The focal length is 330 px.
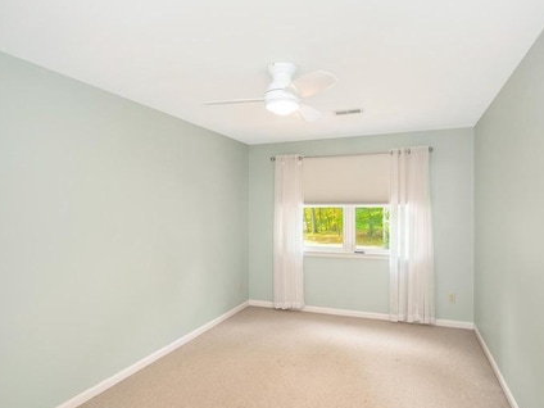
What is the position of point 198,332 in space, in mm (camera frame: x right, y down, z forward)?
(-860, 1545, 3850)

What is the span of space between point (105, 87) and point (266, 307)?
3.43m

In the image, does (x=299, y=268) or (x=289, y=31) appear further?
(x=299, y=268)

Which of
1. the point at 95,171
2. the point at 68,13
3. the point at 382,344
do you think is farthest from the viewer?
the point at 382,344

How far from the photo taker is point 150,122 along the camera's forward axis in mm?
3327

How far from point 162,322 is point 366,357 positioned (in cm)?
211

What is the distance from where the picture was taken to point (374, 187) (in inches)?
168

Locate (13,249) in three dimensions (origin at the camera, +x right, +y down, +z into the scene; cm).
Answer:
(-165, 31, 221)

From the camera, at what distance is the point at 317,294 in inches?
181

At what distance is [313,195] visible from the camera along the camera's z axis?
4603mm

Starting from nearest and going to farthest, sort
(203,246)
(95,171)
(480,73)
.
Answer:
(480,73), (95,171), (203,246)

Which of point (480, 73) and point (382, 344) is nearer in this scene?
point (480, 73)

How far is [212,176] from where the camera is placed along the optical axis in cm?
421

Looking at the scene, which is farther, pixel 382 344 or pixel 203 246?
pixel 203 246

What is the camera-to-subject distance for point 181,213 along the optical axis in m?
3.71

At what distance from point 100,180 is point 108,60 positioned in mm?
952

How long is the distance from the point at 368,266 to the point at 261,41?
3247 mm

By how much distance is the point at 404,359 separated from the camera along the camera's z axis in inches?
120

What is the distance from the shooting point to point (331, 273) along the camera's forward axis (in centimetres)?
452

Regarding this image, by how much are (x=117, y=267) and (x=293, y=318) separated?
7.79 ft

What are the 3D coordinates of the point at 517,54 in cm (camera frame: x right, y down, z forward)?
(156, -94, 204)

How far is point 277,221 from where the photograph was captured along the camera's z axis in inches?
186

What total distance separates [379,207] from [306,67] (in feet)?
8.43
